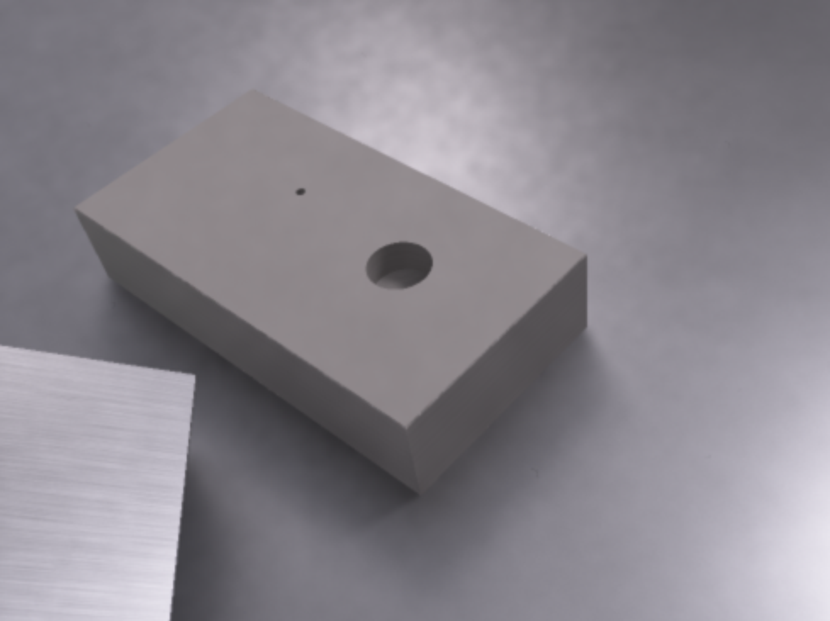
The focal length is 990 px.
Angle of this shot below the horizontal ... 46°
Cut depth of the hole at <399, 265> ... 1.5 cm
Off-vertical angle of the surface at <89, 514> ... 65°
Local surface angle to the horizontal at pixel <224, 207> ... 0°
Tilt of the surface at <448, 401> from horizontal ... 89°
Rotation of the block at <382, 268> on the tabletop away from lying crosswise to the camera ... 43°
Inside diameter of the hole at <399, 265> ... 2.6 cm
